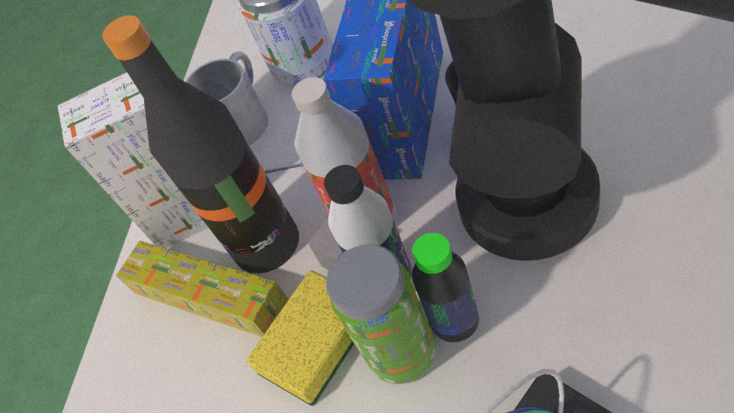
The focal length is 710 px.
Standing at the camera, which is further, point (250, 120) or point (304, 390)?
point (250, 120)

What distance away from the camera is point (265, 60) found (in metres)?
0.880

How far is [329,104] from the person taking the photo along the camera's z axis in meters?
0.608

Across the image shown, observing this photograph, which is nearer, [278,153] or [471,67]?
[471,67]

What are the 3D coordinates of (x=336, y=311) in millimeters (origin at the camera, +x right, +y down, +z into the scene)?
(-24, 82, 550)

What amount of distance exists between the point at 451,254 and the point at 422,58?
0.906 ft

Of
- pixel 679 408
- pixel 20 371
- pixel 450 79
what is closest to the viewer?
pixel 679 408

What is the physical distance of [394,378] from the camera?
2.029 feet

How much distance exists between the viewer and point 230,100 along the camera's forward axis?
31.47 inches

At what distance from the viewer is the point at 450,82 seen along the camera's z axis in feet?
2.421

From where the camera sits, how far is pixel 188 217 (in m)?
0.773

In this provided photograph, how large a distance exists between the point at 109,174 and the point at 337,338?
0.274 meters

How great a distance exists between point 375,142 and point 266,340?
8.83 inches

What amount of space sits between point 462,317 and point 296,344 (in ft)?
0.503

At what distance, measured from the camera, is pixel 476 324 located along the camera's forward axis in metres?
0.642

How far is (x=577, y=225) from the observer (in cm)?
64.6

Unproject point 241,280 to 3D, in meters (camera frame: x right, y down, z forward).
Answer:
(-0.123, 0.072, 0.693)
